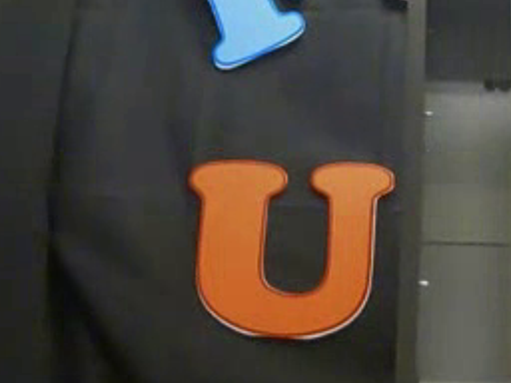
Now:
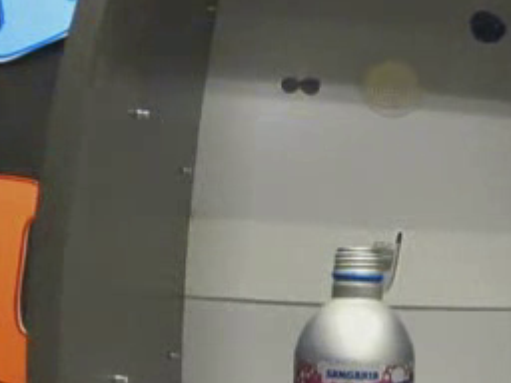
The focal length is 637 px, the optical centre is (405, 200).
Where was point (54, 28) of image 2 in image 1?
[273, 39]
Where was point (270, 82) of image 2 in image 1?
[478, 88]
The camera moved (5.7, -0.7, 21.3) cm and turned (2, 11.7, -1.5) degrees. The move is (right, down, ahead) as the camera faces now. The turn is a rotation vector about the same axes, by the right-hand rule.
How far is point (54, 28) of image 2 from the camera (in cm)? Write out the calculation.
Same point in image 1: (273, 39)
Lens distortion: too large to triangulate
Estimated depth ≈ 72.2 cm
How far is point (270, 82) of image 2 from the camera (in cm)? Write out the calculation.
Same point in image 1: (478, 88)
Lens distortion: too large to triangulate
Estimated depth ≈ 55.3 cm
